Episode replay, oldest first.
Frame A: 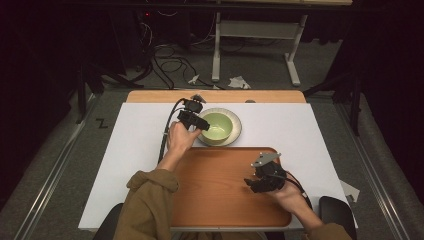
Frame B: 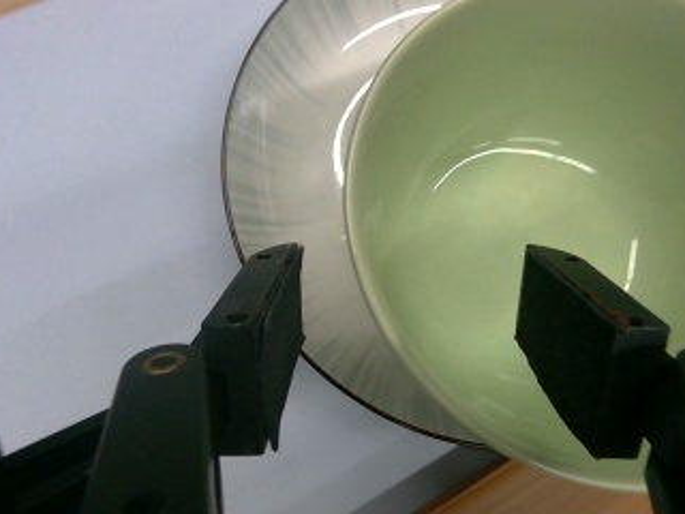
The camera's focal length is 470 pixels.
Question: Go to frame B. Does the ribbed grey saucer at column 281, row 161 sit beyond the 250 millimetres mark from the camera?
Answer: no

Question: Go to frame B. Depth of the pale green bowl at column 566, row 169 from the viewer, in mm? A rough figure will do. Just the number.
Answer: 172

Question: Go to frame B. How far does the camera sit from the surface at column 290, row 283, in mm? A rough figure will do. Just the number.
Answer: 90

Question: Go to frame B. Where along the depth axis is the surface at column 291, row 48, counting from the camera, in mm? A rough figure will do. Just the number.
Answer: 164

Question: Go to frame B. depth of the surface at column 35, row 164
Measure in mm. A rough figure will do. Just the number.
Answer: 174

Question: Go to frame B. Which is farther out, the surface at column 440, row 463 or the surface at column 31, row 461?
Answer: surface at column 440, row 463

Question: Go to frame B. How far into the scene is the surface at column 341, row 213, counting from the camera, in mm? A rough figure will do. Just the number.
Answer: 169

